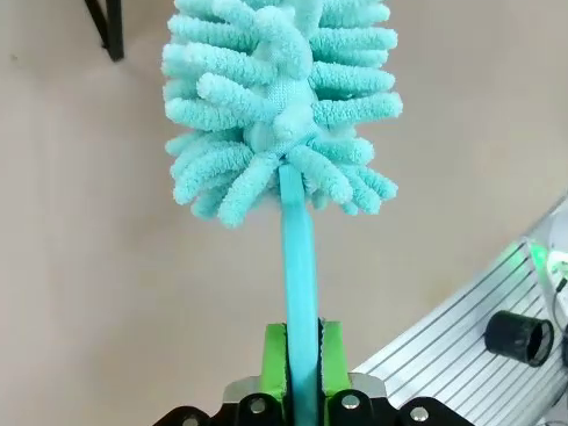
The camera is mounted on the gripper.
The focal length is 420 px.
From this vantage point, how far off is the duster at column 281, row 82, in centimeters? 10.4 centimeters.
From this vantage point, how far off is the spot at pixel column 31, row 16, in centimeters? 31.6 centimeters.
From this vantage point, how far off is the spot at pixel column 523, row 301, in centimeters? 70.0 centimeters.
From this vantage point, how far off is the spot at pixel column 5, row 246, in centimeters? 31.0 centimeters.
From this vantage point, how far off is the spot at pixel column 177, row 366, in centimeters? 35.8 centimeters.
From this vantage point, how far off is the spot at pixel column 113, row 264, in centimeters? 34.3 centimeters.
